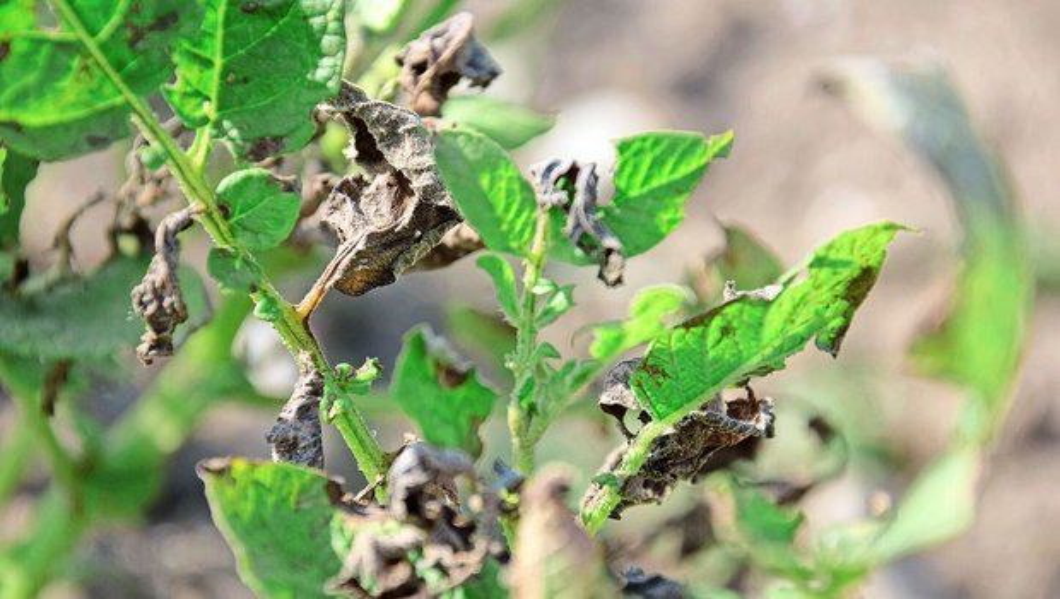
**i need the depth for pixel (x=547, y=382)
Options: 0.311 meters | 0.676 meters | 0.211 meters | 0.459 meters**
0.459 meters

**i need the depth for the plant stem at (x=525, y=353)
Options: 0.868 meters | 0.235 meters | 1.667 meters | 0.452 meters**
0.452 meters

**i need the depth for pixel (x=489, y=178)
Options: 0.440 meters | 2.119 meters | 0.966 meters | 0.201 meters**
0.440 meters

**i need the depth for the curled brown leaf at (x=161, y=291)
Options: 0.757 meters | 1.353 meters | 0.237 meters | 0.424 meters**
0.424 meters

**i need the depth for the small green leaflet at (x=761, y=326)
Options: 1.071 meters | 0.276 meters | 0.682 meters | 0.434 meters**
0.434 meters

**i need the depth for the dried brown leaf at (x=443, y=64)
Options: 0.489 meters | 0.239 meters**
0.489 meters

